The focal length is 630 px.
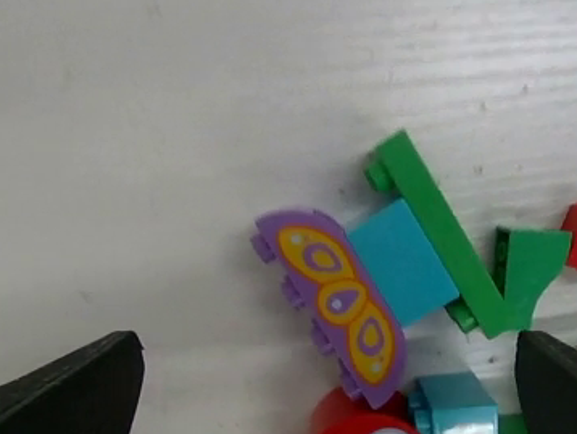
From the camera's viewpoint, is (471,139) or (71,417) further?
(471,139)

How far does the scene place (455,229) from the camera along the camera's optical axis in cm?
17.1

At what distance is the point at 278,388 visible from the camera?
0.682 ft

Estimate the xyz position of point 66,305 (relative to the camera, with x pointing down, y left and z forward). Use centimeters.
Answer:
(2.9, 7.2, 21.1)

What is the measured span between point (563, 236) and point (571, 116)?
0.133 ft

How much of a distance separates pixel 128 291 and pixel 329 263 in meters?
0.074

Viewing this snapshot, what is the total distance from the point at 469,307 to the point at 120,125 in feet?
0.399

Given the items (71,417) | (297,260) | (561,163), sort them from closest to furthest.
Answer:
(71,417) < (297,260) < (561,163)

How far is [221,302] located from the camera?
0.208 metres

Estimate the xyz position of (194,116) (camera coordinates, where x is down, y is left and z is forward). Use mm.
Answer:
(-31, 29, 205)

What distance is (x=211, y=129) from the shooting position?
20.5cm

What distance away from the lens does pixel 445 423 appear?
0.174m

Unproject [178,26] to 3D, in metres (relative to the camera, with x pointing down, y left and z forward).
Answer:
(-0.058, 0.034, 0.205)

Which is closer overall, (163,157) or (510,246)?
(510,246)

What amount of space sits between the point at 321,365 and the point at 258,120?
0.269 feet

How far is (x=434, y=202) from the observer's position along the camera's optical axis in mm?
171

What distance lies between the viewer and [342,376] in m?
0.181

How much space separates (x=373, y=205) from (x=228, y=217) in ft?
0.153

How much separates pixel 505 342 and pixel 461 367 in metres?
0.017

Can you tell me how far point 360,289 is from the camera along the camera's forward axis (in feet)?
0.567

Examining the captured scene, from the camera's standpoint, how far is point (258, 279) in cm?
20.6

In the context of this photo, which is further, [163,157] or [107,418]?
[163,157]

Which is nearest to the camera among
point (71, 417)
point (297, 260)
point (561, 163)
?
point (71, 417)
